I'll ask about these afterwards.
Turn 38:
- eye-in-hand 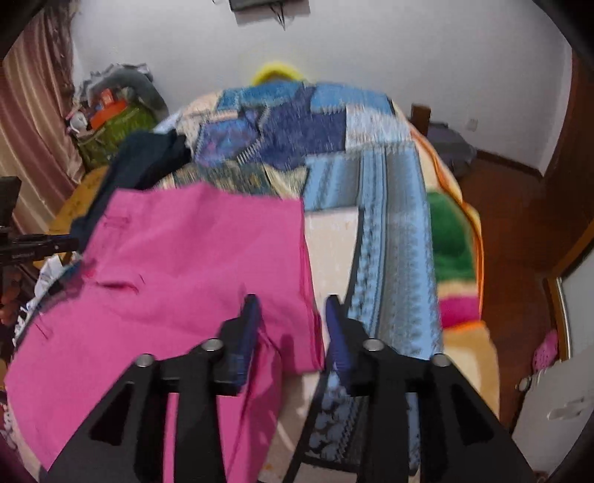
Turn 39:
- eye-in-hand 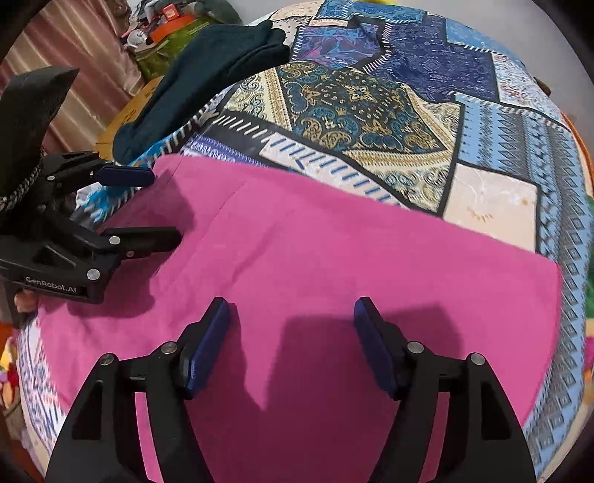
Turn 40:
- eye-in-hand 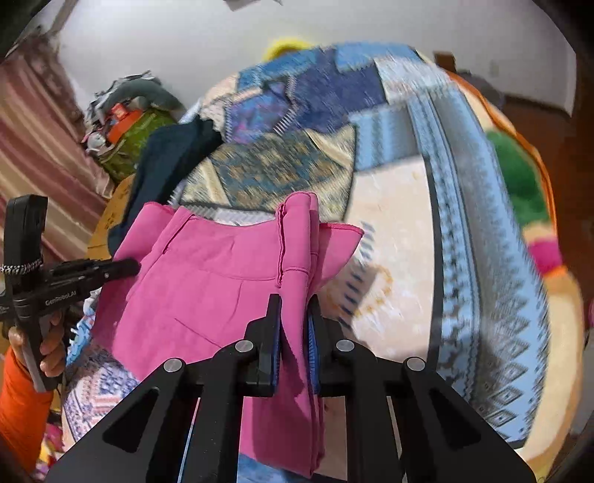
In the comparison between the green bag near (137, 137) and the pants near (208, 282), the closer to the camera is the pants.
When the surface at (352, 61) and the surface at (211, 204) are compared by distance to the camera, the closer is the surface at (211, 204).
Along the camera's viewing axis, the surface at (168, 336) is 157 mm out.
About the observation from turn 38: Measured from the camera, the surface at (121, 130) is 1072 mm away.
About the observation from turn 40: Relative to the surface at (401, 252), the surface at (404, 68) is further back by 96 mm.
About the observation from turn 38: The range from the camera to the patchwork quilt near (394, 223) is 248 mm.
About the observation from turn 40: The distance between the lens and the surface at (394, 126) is 260 mm.
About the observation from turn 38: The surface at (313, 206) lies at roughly 316 mm from the camera.
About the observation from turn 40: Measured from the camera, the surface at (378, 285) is 165 mm away.
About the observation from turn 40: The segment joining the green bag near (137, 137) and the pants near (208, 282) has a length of 1532 mm.
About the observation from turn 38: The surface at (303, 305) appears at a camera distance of 186 mm.
